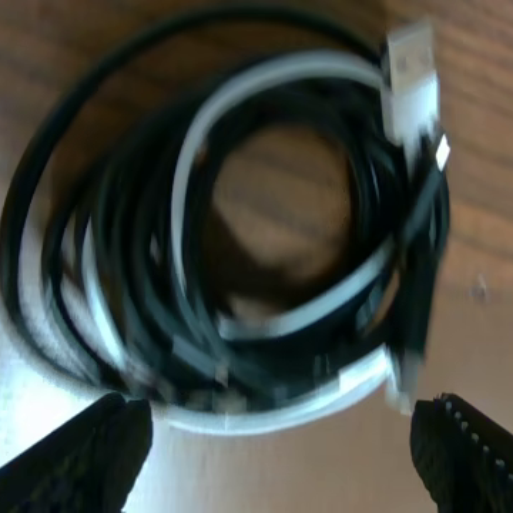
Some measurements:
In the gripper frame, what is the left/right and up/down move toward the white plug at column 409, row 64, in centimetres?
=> right by 3.1 and up by 6.5
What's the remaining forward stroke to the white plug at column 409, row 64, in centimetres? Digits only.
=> 4.8
